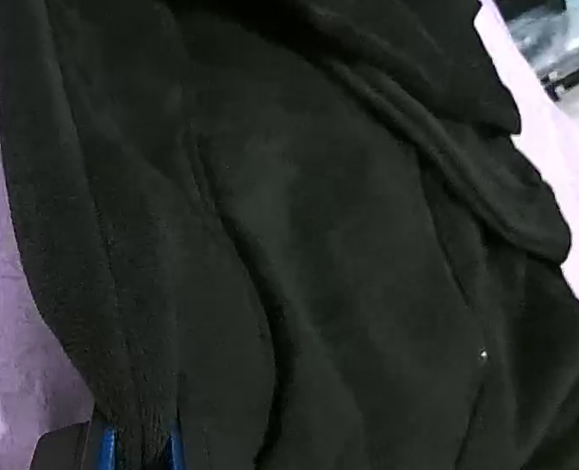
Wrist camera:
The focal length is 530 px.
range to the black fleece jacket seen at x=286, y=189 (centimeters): 24
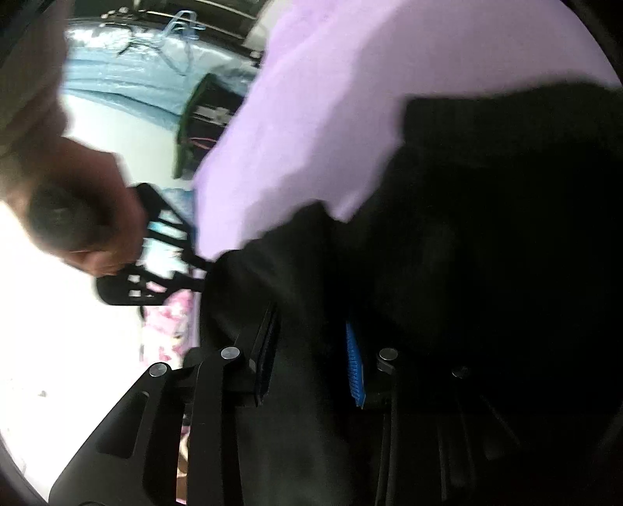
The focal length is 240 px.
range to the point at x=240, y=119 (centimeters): 48
